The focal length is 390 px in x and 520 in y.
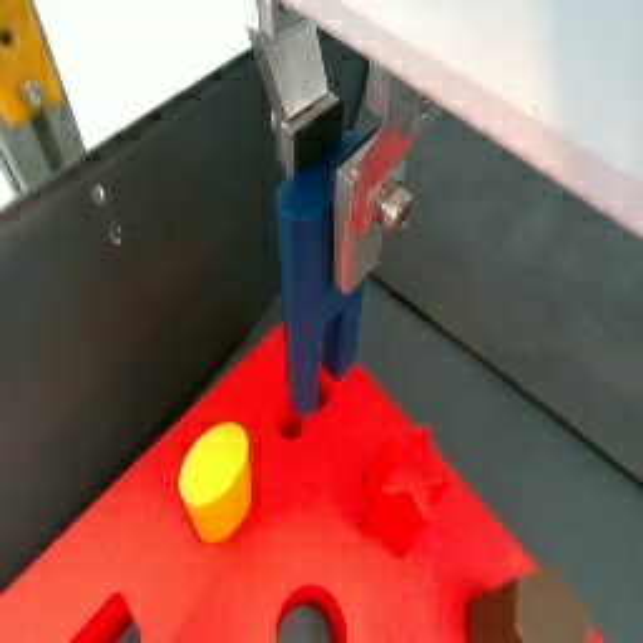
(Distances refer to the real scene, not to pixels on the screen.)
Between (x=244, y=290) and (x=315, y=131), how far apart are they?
19.7cm

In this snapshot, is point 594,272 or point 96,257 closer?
point 96,257

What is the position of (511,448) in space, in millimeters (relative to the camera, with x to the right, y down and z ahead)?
(154, 75, 305)

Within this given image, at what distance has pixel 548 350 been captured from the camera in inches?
12.37

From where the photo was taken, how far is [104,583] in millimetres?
195

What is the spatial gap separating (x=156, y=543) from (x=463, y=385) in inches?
9.70

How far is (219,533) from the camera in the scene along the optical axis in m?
0.200

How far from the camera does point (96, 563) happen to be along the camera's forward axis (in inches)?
7.83

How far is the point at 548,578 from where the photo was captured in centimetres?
16.7

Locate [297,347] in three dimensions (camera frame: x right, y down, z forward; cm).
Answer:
(-0.7, 0.8, 16.3)

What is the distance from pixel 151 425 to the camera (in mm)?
271

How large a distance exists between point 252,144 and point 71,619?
0.235 meters

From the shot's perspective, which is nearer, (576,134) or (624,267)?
(576,134)

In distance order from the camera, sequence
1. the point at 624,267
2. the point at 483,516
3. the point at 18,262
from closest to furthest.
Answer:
the point at 18,262 < the point at 483,516 < the point at 624,267

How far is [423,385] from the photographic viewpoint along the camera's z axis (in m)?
0.325

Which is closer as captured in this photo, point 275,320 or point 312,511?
point 312,511

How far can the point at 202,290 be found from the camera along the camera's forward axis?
28.0 cm

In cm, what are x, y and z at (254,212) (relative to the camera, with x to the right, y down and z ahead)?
(-4.5, -6.3, 30.1)

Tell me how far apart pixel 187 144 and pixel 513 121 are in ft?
0.698

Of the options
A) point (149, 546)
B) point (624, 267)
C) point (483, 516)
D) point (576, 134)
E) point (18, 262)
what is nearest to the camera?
point (576, 134)

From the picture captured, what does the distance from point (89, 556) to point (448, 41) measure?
0.756ft

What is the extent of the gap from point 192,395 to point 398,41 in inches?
10.18

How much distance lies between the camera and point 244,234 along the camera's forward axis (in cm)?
29.9
